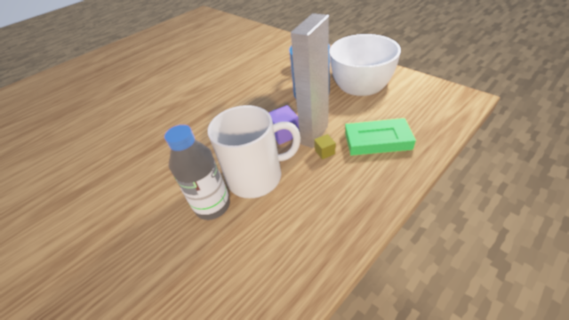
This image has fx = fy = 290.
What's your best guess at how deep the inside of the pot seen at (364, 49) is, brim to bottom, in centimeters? 6
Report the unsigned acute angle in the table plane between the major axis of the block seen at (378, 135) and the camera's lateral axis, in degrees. 1
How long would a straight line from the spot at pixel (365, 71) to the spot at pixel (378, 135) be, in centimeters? 13
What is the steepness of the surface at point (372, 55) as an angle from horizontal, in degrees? 76
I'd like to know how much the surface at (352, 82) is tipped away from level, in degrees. 78
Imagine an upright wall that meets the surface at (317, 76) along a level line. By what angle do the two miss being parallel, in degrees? 0
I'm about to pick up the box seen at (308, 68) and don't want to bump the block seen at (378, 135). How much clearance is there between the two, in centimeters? 3
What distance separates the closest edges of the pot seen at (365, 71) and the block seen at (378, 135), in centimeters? 9
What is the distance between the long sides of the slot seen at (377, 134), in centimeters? 3
